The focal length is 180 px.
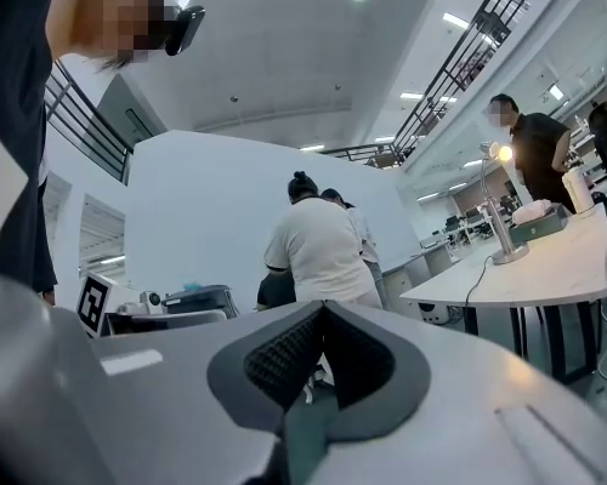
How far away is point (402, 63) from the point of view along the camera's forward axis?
2.83 meters

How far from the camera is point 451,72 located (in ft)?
6.04

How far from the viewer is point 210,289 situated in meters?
1.52

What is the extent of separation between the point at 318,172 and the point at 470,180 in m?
7.02

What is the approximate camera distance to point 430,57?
291.6cm

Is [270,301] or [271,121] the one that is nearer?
[270,301]

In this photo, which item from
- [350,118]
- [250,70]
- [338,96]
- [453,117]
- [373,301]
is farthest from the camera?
[350,118]

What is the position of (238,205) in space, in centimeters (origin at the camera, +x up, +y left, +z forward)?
(44.9, 82.5, 225.2)

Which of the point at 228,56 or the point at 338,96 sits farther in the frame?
the point at 338,96

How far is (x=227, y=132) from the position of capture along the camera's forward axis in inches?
216.89

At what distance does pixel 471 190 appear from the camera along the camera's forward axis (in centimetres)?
528.7

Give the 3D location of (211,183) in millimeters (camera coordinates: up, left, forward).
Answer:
(747, 1240, 2276)

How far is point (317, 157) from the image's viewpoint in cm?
247.6

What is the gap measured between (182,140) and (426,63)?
6792 millimetres

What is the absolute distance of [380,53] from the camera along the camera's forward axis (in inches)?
116.77

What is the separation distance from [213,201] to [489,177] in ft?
27.74

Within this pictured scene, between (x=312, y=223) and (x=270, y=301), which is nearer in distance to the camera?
(x=312, y=223)

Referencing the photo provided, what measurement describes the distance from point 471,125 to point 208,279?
15.837ft

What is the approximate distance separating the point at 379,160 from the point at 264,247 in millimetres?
4409

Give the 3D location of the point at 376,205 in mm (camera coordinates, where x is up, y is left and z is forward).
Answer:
(500, -1015, 2370)

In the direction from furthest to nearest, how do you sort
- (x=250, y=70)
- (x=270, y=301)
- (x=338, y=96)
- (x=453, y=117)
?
(x=338, y=96) → (x=250, y=70) → (x=453, y=117) → (x=270, y=301)

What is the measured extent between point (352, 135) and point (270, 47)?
4.55m

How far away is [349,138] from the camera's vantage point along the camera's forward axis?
681.0cm
